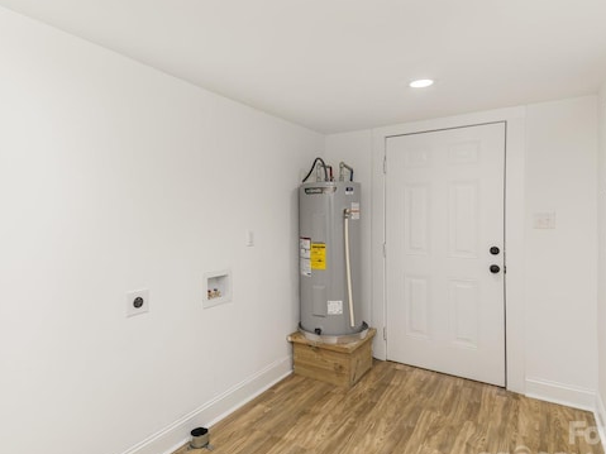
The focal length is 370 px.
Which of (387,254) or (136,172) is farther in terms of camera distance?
(387,254)

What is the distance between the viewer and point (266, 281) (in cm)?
301

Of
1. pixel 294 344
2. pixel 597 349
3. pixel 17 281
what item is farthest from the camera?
pixel 294 344

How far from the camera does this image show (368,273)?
358cm

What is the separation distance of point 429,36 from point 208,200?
62.0 inches

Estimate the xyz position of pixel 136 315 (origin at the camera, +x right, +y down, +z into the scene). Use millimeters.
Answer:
(-900, 476, 1995)

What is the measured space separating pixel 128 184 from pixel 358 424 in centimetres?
206

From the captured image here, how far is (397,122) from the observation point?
3.29 metres

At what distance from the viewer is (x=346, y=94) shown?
2532 mm

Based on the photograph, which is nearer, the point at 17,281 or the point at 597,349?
the point at 17,281

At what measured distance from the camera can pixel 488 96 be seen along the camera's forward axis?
2.63 m

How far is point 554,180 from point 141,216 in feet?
9.21

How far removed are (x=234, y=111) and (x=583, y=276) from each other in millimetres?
2719

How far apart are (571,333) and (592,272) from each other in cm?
46

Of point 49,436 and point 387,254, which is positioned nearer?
point 49,436

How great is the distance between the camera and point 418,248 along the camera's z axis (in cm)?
331

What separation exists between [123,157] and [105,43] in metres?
0.55

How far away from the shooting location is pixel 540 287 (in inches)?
111

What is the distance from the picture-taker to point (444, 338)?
10.6ft

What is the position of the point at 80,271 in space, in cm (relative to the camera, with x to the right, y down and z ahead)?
(-105, 21, 175)

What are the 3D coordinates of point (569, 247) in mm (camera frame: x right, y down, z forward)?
(1893, 144, 2707)

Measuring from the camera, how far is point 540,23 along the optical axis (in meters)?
1.62

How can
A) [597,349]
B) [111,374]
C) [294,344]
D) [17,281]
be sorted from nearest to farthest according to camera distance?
[17,281] < [111,374] < [597,349] < [294,344]
